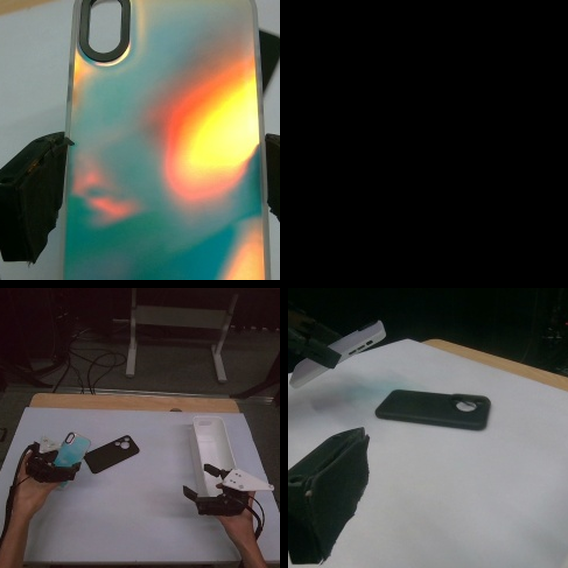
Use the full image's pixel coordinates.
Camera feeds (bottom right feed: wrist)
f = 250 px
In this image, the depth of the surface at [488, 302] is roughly 57 inches.
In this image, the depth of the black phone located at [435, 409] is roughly 14 inches.
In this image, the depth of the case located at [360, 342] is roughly 13 inches.
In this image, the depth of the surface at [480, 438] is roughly 13 inches.
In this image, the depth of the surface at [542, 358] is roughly 66 inches.
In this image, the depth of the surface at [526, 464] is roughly 11 inches.
